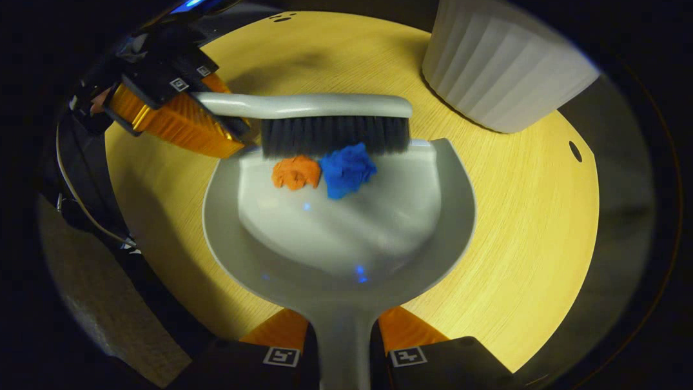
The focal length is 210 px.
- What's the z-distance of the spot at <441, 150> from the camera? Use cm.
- 17.8cm
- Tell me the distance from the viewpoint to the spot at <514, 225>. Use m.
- 0.179m
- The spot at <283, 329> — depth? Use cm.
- 8.8cm
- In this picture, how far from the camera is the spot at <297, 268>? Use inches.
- 6.1in
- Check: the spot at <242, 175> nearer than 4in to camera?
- No
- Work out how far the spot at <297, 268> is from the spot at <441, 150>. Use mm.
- 177mm
